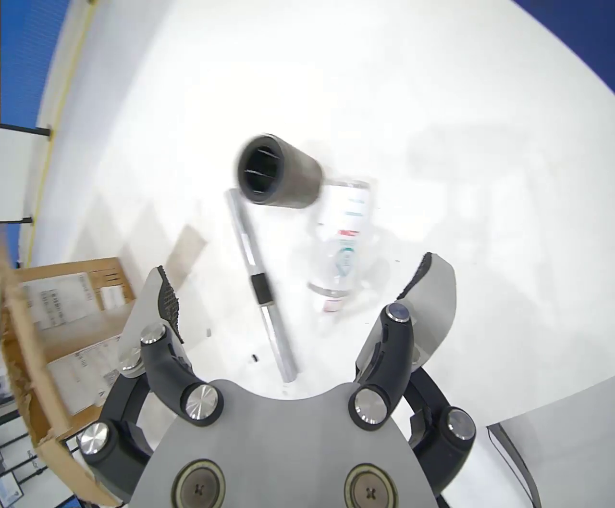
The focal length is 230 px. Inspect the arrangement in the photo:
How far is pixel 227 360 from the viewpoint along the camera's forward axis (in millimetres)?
315

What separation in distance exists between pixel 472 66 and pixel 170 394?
0.846ft

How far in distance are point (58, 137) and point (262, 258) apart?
3.203 meters

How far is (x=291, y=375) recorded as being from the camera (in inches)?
9.82

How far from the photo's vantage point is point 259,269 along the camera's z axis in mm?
260

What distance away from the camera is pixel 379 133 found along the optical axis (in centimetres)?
19.0

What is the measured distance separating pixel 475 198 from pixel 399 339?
0.154 metres

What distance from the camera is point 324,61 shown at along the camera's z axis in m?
0.205

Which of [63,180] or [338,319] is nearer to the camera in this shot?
[338,319]

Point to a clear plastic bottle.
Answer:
[343,240]

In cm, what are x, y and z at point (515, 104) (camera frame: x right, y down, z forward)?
(15.8, -10.1, 14.4)

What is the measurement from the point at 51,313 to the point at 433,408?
0.446 m

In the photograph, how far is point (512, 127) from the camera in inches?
5.76

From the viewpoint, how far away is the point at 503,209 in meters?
0.154

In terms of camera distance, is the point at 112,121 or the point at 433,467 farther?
the point at 112,121

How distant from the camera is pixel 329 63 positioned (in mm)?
203

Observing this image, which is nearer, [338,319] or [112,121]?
[338,319]

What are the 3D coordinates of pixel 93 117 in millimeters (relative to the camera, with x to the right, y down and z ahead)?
(-1579, -1055, 1779)
